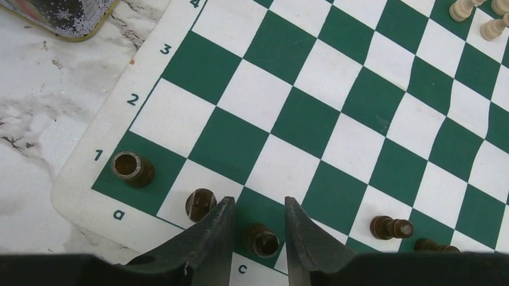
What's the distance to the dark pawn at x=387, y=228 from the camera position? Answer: Around 0.182 meters
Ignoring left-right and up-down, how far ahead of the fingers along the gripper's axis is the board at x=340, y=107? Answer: Around 0.078 meters
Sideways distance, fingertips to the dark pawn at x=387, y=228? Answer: 0.077 meters to the right
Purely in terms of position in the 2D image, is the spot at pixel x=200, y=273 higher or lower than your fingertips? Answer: Lower
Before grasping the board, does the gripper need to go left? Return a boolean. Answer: False
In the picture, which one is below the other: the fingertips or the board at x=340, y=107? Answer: The fingertips
